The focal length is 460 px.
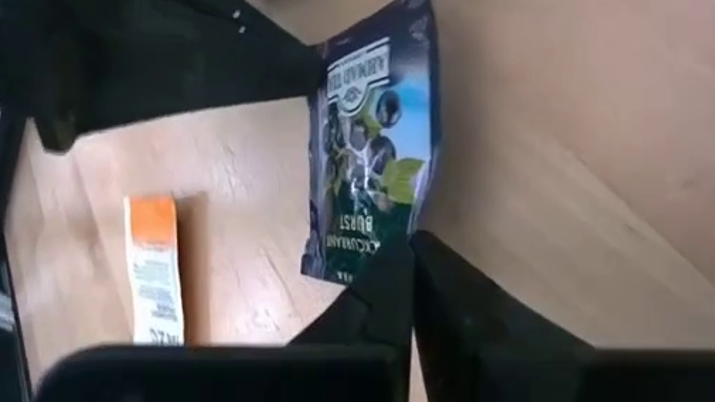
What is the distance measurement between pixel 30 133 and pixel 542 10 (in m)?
0.472

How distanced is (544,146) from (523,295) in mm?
34

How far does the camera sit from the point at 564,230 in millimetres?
96

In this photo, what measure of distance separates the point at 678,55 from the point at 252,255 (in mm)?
145

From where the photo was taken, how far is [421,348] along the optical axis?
9.4 cm

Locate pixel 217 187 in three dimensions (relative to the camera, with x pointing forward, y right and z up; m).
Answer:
(0.193, -0.059, 0.006)

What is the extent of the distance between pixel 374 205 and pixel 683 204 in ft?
0.225

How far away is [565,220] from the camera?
0.315 feet

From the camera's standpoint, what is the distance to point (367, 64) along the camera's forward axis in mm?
124

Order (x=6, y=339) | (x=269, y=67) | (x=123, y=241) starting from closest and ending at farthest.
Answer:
(x=269, y=67)
(x=123, y=241)
(x=6, y=339)

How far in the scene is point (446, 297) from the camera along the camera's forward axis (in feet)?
0.238

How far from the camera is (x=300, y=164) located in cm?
15.5

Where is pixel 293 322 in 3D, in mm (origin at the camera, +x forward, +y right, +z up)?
(161, -22, -42)

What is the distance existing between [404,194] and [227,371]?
8.4 cm

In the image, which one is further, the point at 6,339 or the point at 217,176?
the point at 6,339

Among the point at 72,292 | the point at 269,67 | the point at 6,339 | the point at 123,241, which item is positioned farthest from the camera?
the point at 6,339

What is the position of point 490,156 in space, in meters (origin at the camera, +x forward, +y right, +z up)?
(0.107, 0.031, 0.011)

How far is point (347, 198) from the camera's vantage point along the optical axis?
0.131 metres

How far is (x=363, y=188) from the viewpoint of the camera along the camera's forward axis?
0.413 ft

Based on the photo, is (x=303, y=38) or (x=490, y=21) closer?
(x=490, y=21)

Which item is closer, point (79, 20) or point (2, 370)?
point (79, 20)

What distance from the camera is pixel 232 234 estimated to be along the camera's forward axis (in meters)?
0.186

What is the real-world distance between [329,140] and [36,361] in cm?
42.9
